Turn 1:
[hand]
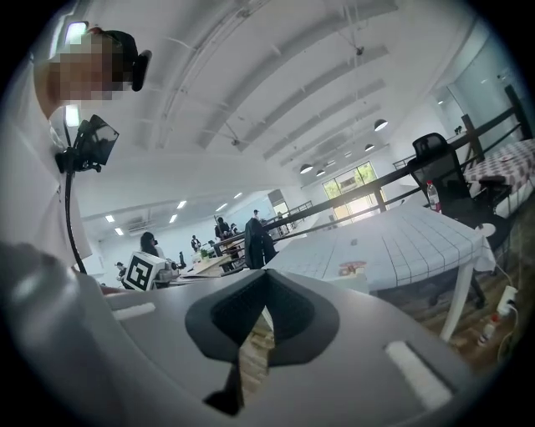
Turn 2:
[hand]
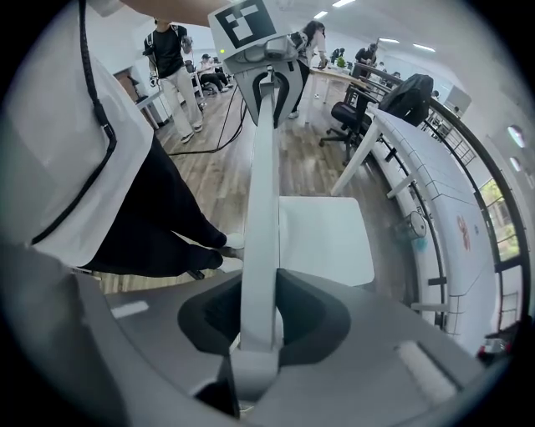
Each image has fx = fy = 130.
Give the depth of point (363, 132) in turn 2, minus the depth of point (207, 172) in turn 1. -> -2.15 metres
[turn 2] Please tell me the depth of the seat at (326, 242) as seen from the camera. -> approx. 0.45 metres
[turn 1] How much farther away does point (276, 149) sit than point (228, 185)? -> approx. 1.25 metres
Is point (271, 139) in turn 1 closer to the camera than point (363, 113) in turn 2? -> no
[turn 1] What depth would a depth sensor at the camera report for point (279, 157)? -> approx. 5.28 metres
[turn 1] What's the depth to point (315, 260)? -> approx. 0.71 metres
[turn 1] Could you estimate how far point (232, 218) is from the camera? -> approx. 4.99 metres
